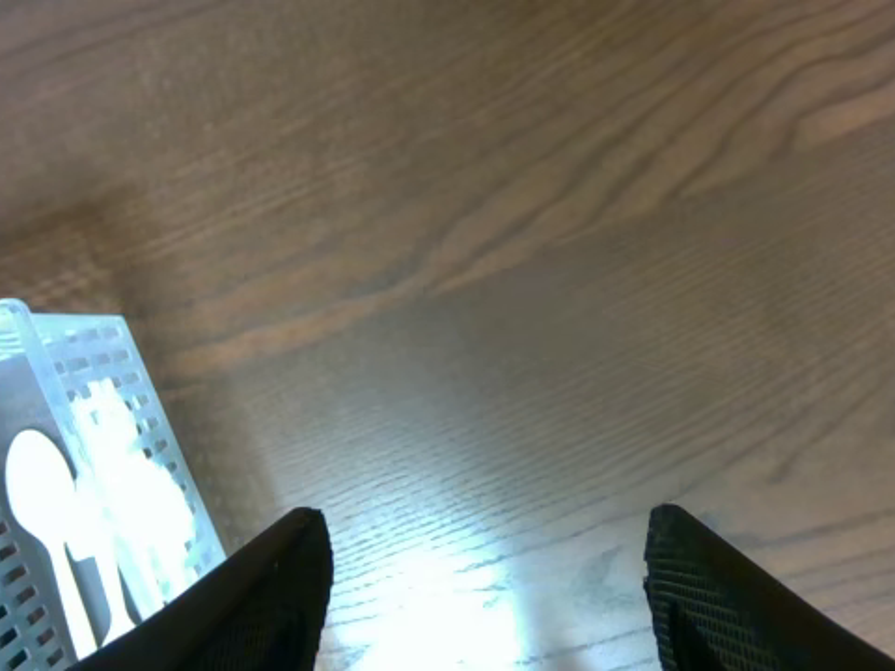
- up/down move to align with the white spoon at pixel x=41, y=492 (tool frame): down: 6 inches
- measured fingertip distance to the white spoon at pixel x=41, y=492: 14 inches
